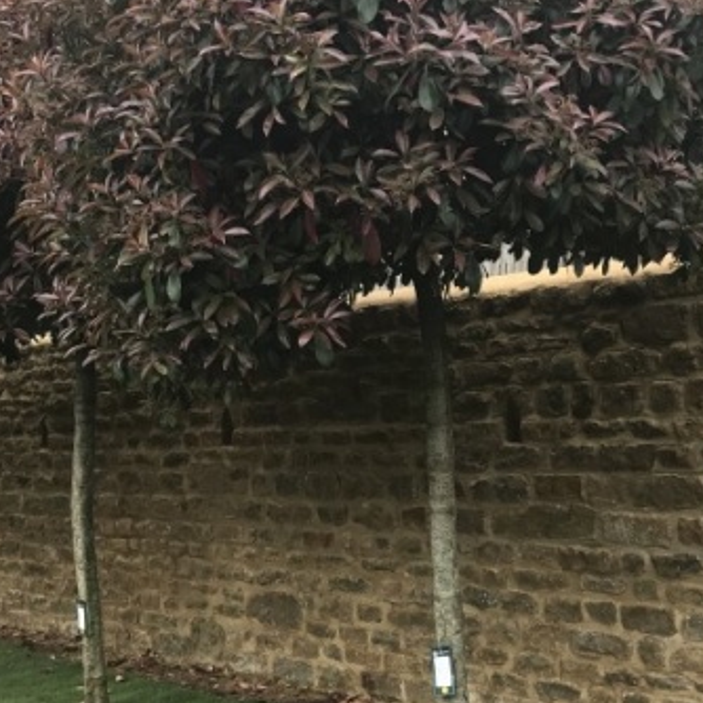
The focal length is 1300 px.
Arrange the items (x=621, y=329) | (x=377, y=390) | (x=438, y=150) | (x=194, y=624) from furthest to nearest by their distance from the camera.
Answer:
(x=194, y=624), (x=377, y=390), (x=621, y=329), (x=438, y=150)

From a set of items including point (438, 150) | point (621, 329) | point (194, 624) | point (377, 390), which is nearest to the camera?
point (438, 150)

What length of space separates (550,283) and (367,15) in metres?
2.75

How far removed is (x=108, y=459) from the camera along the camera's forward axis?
10469mm

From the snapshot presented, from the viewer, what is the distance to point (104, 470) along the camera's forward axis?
34.6ft

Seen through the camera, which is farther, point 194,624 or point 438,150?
point 194,624

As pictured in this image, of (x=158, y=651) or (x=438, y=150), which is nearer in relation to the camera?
(x=438, y=150)

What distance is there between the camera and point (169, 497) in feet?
31.9

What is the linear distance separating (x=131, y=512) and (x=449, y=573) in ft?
18.3

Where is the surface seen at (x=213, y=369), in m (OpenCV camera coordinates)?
(-0.52, 0.07, 4.90)

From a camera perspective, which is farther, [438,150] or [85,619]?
[85,619]

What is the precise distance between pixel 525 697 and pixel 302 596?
2.06 m

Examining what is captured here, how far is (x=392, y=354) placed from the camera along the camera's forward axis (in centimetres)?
778

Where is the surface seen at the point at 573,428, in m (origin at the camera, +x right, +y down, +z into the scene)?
(1.12, 0.39, 6.55)

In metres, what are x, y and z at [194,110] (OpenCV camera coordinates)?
(-0.54, -0.82, 4.56)

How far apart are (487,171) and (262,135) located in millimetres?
804

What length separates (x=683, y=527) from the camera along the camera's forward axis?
5.97m

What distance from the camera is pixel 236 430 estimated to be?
904 cm

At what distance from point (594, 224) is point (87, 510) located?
3788 millimetres

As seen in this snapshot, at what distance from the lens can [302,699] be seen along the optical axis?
8.11 m

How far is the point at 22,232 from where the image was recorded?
7.44 m

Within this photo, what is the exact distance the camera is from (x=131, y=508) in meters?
10.1

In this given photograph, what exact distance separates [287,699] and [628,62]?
5.10 meters
